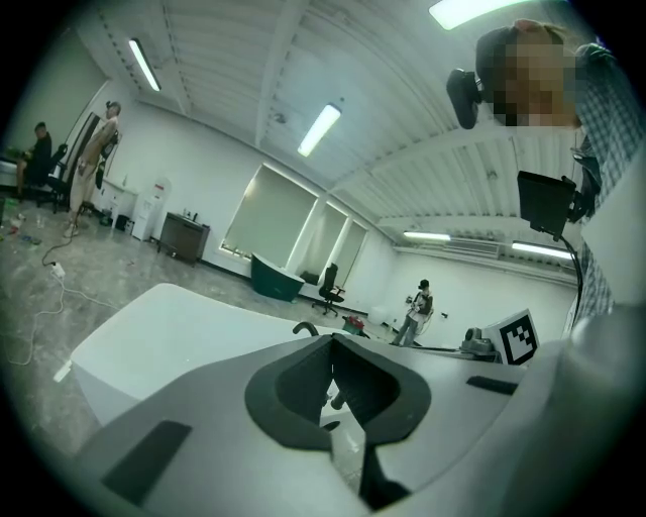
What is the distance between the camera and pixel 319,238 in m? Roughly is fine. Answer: 4.3 metres
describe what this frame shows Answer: A fisheye gripper view of a big white room with bathtubs, a few people, office chairs and bright ceiling lights.
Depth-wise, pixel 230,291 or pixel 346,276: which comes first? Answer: pixel 230,291
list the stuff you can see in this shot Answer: Gripper jaws, a white tub, a dark green tub, office chairs, a dark cabinet, people, ceiling lights, cables and a black and white square marker.
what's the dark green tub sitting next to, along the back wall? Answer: a black office chair
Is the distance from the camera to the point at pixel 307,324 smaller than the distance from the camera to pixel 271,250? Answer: yes
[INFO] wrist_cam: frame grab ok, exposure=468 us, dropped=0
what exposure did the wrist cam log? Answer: 468 us
